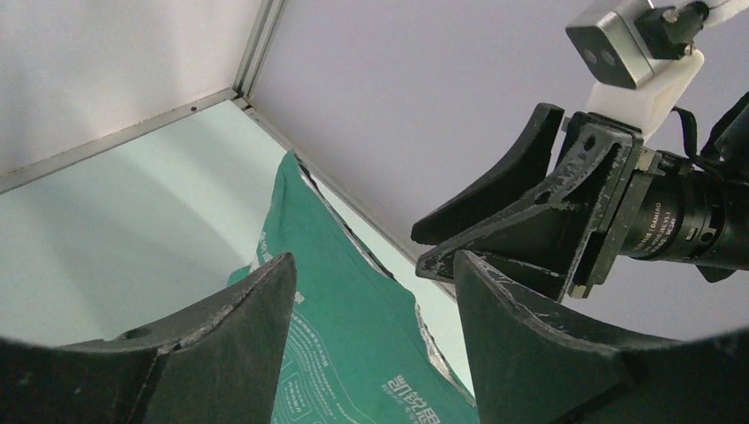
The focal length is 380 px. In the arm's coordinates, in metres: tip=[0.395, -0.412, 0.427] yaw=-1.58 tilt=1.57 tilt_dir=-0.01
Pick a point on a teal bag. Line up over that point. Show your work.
Teal bag: at (367, 373)
Where the gripper would land: below the picture
Offset right in the picture ≈ 0.062 m
Offset up in the picture ≈ -0.005 m (measured parallel to the ground, though from here the point appears above the landing spot)
Picture right, in the arm's axes = (cos(yaw), sin(yaw)) = (cos(-1.58), sin(-1.58)) = (-0.009, -1.000)
Picture up, in the arm's axes = (-sin(yaw), cos(yaw)) = (1.000, -0.009)
Move = offset right × picture right + offset up × picture up = 0.062 × (-0.009, -1.000) + (-0.005) × (1.000, -0.009) = (-0.006, -0.062) m
Target = tip + move = (0.395, -0.412) + (-0.006, -0.062) = (0.389, -0.474) m
Distance to move = √((-0.006)² + (-0.062)²) = 0.062 m
Lined up before moving (within 0.02 m)? 0.062 ≥ 0.02, so no
